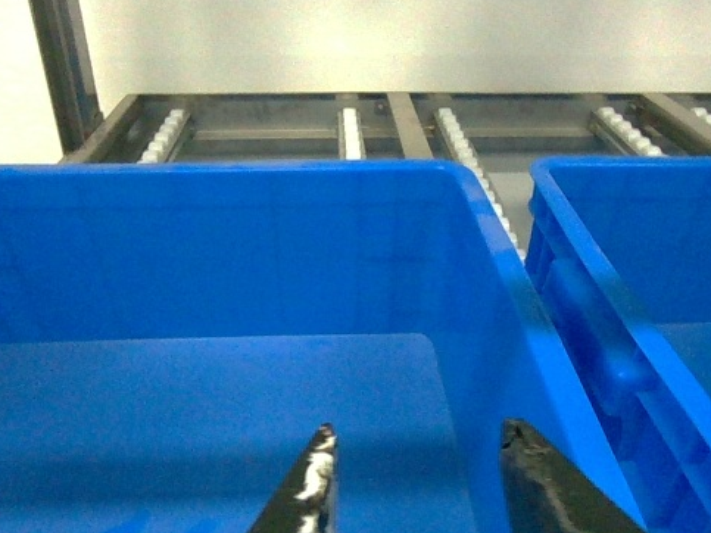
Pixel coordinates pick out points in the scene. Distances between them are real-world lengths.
- What's the spatial distance between the point at column 223, row 218 and the point at column 253, row 342? Round it.
- ~11 cm.
- Report the depth value at the point at column 146, row 374. Round it.
- ~47 cm.
- Distance from camera: which is greater, the point at column 223, row 218 or the point at column 548, row 396?
- The point at column 223, row 218.
- At what distance from the camera does the point at column 379, row 89 appear? Round it.
- ~101 cm.
- From the camera's point of view, which is nearer: the point at column 253, row 342 or the point at column 674, row 97?
- The point at column 253, row 342.
